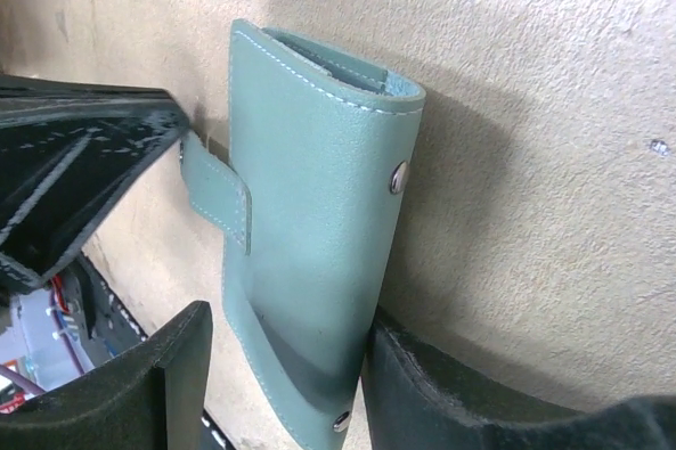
Q1. What distance lies between the card holder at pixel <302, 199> and the tips of the gripper?
A1. 4.8 cm.

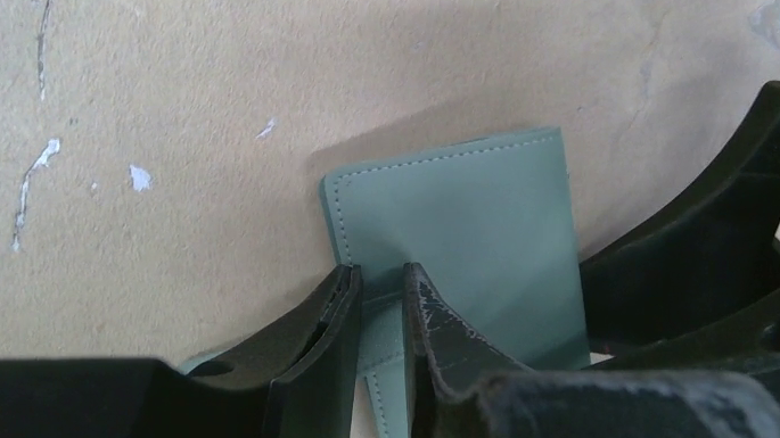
Q2. What distance lies between the soft sage-green fold-over card holder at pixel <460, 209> and the tips of the gripper?
A2. 3.1 cm.

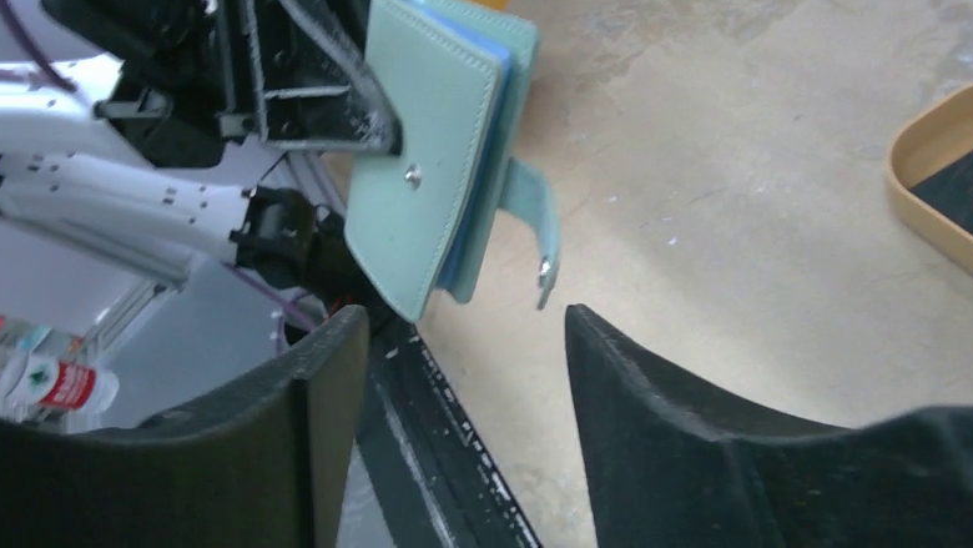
Q3. What distance lies between the card holder at pixel <452, 49> and the tips of the gripper?
A3. 8.1 cm.

